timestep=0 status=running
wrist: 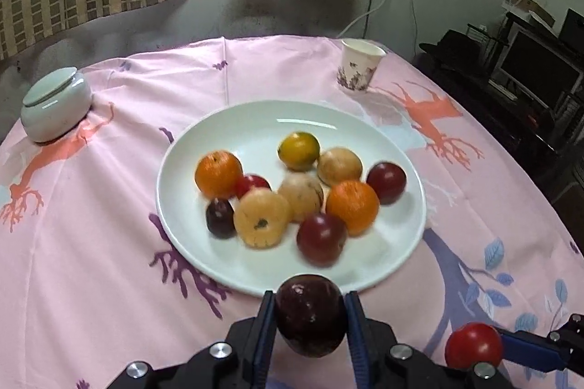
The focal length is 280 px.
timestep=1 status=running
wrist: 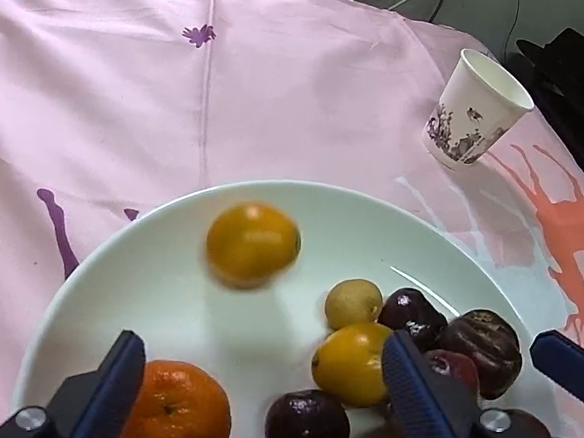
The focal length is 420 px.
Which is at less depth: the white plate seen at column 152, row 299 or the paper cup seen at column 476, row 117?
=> The white plate.
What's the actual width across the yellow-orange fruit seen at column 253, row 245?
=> 4.3 centimetres.
